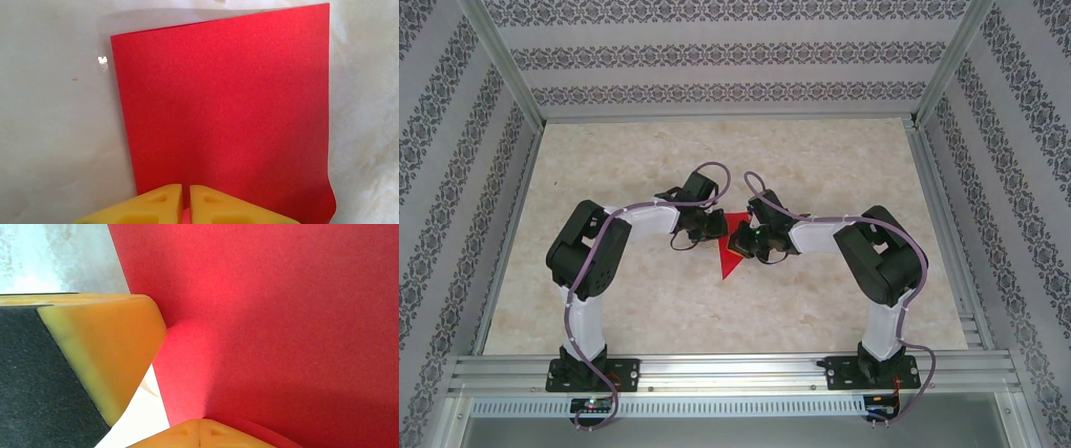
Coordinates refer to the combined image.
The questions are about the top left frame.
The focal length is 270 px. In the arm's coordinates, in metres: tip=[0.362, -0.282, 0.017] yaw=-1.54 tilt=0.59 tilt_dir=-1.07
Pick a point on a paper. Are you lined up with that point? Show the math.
Paper: at (230, 111)
Spot straight below the gripper: (185, 196)
Gap right in the picture ~ 0.018 m
Gap up in the picture ~ 0.028 m
Picture right, in the arm's axes = (cos(yaw), sin(yaw)) = (cos(-1.54), sin(-1.54)) = (0.031, -1.000)
Picture up, in the arm's axes = (-sin(yaw), cos(yaw)) = (1.000, 0.031)
Move = gap right * picture right + gap up * picture up = 0.018 * (0.031, -1.000) + 0.028 * (1.000, 0.031) = (0.029, -0.017) m
New position = tip + move = (0.362, -0.282) + (0.029, -0.017) = (0.391, -0.299) m
Length of the move = sqrt(0.029**2 + (-0.017)**2) = 0.034 m
Lined up (within 0.02 m)? 0.034 >= 0.02, so no
